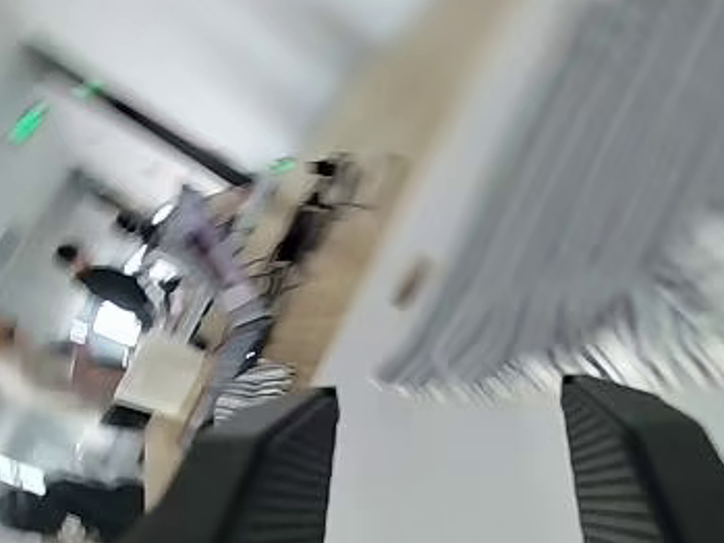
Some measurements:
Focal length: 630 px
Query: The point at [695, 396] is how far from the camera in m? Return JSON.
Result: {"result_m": 0.203}
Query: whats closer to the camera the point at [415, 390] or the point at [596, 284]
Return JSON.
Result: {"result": "point at [596, 284]"}
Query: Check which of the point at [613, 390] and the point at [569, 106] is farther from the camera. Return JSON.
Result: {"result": "point at [569, 106]"}
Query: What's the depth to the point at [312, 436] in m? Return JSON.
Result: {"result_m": 0.083}
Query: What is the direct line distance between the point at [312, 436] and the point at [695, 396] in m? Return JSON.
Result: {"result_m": 0.171}
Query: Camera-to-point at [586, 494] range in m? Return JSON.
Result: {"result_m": 0.078}
